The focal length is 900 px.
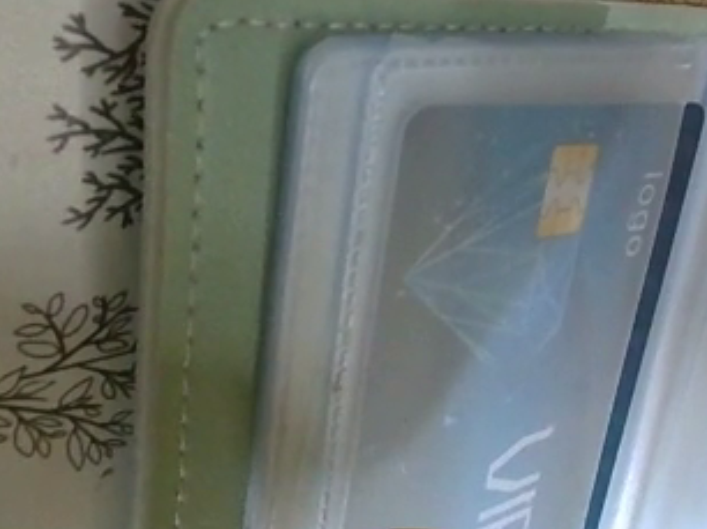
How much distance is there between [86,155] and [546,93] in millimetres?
50

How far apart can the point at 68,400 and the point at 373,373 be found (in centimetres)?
3.1

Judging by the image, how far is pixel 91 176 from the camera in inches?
3.02

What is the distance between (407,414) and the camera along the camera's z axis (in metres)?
0.101

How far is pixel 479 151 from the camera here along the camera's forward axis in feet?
0.308

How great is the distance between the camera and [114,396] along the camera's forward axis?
0.282 feet

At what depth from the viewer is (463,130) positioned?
92 millimetres

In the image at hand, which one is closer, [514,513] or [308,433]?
[308,433]

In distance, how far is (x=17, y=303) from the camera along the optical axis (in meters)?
0.076

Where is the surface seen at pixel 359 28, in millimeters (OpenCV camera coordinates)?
(1, -22, 84)

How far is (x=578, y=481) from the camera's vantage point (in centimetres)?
13.0

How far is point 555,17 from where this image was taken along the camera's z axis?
0.101 m

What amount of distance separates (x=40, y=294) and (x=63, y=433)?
14 mm

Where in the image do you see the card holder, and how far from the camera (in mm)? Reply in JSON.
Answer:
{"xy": [204, 294], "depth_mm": 83}

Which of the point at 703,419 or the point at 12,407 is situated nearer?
the point at 12,407

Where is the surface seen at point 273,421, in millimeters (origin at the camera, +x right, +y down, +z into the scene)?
(-8, 16, 90)

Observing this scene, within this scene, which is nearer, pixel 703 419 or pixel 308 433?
pixel 308 433

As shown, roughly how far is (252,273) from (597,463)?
0.071 meters
